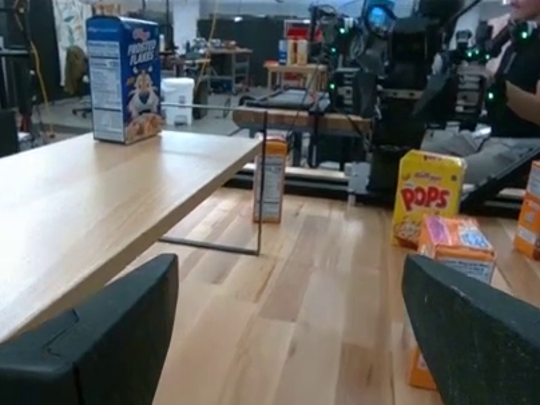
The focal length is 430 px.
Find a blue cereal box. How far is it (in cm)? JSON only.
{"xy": [122, 36], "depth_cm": 41.4}
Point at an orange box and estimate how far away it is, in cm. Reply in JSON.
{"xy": [455, 243], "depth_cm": 30.2}
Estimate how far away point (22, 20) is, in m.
3.657
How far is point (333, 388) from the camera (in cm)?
33.6
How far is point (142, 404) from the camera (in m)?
0.084
